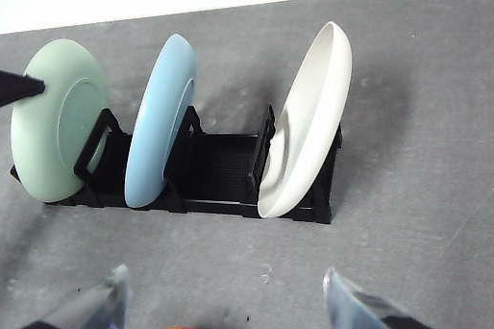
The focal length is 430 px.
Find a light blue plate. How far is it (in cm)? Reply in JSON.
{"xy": [168, 93], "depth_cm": 40.4}
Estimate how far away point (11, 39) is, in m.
0.906
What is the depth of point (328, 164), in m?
0.441
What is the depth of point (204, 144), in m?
0.573
